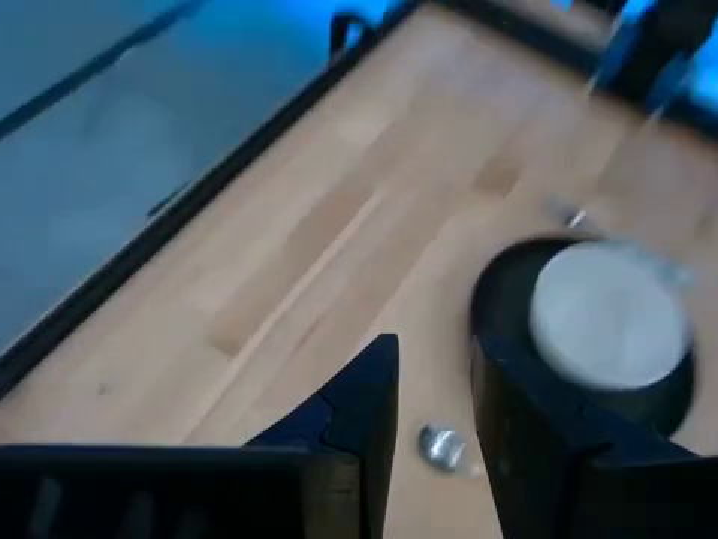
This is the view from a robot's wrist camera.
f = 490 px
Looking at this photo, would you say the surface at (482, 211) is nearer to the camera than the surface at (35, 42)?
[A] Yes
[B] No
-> A
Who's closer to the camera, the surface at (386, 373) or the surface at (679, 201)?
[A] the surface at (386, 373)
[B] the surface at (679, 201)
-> A
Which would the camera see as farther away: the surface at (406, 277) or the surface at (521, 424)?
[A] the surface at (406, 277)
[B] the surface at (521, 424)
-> A
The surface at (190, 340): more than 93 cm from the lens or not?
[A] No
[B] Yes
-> A
